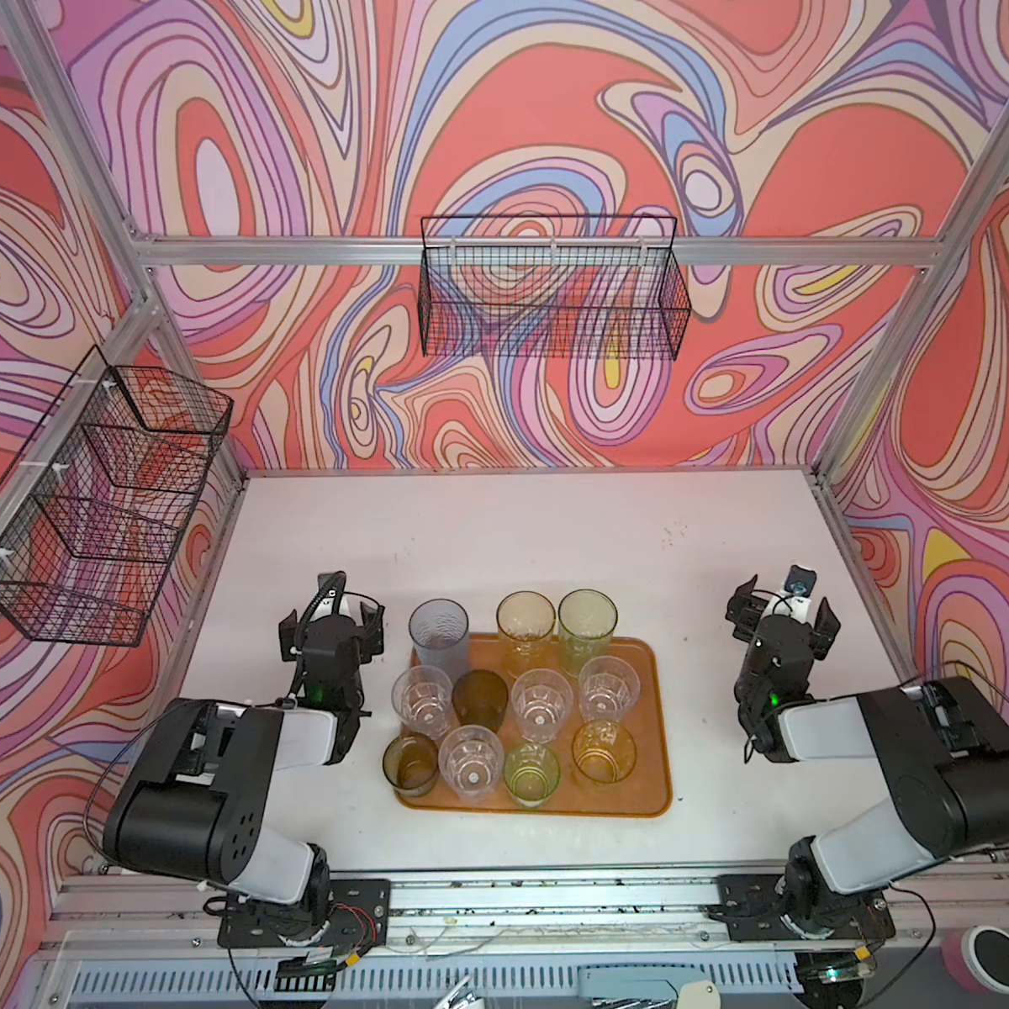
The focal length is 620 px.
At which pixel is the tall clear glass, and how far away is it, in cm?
(542, 703), 91.4 cm
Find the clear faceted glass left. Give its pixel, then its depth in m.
(421, 699), 0.913 m
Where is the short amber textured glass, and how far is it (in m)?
(410, 761), 0.855 m
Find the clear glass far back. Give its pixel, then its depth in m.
(609, 687), 0.916 m
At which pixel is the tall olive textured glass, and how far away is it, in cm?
(480, 696), 85.3 cm
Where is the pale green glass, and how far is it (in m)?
(533, 774), 0.855 m
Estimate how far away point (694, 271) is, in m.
0.97
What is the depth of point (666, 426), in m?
1.20
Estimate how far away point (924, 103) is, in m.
0.80
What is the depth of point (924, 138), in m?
0.82
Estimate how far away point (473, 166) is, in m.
0.85
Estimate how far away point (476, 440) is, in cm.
122.1
